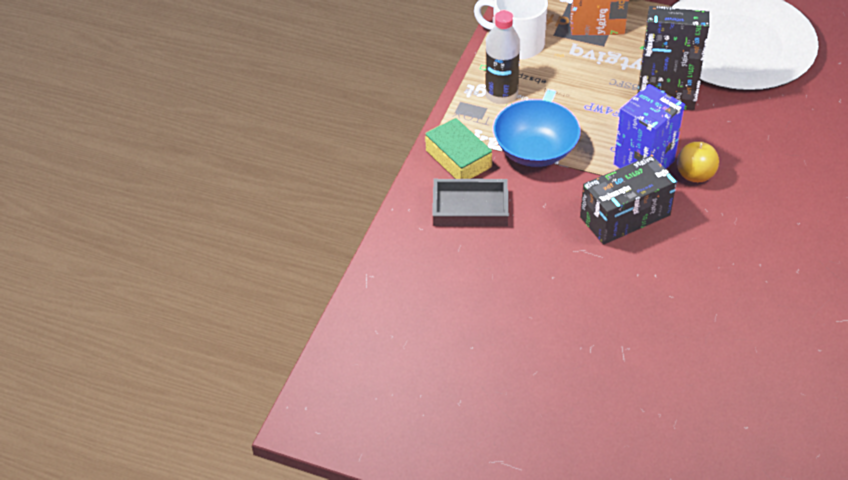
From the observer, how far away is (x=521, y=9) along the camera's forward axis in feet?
7.391

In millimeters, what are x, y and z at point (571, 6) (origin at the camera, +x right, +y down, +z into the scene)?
(253, -401, 2263)

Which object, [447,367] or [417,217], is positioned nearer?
[447,367]

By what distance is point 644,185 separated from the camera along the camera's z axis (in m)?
1.928

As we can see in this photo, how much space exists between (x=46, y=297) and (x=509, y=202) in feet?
4.987

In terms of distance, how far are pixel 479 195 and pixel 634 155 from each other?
0.800 ft

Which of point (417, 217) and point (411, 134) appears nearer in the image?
point (417, 217)

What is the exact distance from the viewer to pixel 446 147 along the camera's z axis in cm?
203.7

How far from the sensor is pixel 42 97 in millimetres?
3581

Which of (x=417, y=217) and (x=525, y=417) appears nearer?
(x=525, y=417)

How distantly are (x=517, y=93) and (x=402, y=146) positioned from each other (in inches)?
50.69

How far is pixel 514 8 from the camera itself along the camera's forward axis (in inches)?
88.62

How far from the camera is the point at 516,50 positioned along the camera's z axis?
6.820 ft

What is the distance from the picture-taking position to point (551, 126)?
2097mm

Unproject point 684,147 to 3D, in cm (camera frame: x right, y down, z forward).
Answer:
(39.9, -14.2, 201.7)

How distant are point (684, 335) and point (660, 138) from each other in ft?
1.028

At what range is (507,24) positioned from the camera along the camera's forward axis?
2.045 meters
